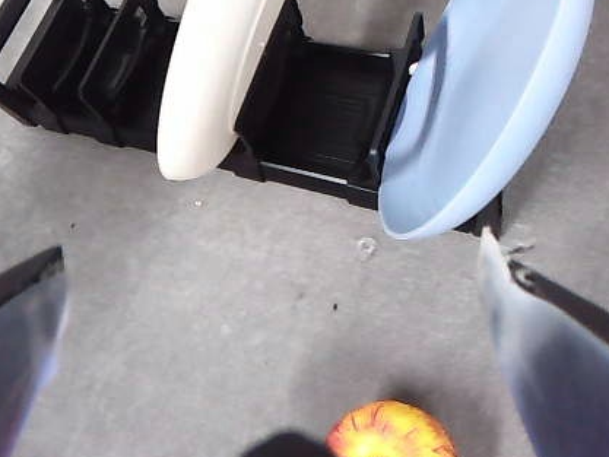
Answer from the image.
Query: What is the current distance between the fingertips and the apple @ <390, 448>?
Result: 233 millimetres.
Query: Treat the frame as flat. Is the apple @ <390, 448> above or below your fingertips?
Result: Below.
